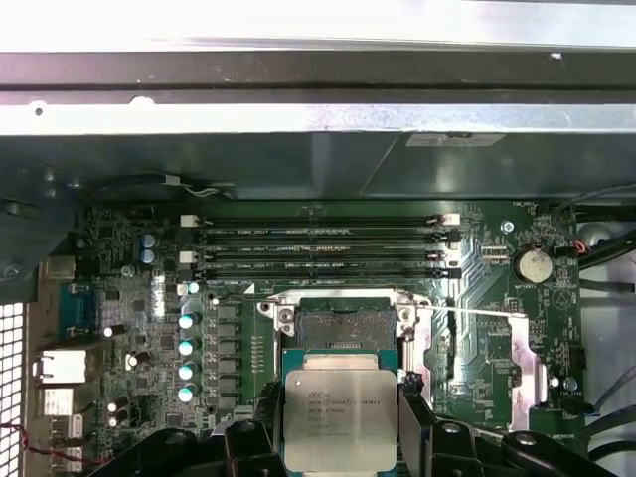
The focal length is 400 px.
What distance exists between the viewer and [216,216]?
0.777ft

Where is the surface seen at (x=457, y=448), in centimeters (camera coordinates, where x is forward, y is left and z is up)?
(9.9, -3.6, -5.2)

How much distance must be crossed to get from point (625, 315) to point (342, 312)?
0.19 meters

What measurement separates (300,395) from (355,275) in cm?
9.8

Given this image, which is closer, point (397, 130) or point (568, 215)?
point (397, 130)

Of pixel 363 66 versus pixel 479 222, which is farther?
pixel 479 222

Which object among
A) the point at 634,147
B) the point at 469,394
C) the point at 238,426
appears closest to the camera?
the point at 238,426

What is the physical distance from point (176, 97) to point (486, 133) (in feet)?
0.23

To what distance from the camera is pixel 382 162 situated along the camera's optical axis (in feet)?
0.53

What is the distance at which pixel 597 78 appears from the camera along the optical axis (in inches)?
3.48

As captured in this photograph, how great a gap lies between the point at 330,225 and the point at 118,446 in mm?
179

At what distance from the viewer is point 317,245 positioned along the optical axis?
0.24 meters

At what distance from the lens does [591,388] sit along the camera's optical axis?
247mm

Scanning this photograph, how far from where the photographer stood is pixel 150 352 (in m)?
0.23

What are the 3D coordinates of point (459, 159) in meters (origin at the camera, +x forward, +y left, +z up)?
(0.156, -0.057, 0.034)

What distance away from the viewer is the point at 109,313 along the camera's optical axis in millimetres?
235

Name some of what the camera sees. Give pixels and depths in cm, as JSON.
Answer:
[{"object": "cpu", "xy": [341, 417], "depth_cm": 14.9}, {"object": "coin battery", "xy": [534, 264], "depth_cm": 23.3}, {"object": "open socket", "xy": [338, 324], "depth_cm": 23.3}]

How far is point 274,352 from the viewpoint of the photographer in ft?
0.76
